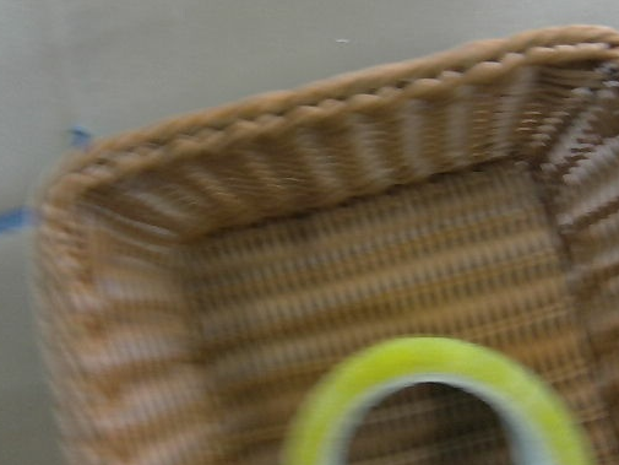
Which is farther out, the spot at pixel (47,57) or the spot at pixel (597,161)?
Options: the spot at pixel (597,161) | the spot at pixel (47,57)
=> the spot at pixel (47,57)
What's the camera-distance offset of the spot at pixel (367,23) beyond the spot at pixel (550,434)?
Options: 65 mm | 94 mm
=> 65 mm
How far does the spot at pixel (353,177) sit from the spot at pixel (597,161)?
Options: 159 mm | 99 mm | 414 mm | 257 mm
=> 99 mm
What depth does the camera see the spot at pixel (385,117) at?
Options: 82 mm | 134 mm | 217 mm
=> 217 mm
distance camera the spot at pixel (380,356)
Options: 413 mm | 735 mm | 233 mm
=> 233 mm
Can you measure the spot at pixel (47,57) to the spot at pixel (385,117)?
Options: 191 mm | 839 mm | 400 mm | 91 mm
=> 191 mm
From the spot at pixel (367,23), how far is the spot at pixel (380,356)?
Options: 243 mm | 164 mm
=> 164 mm
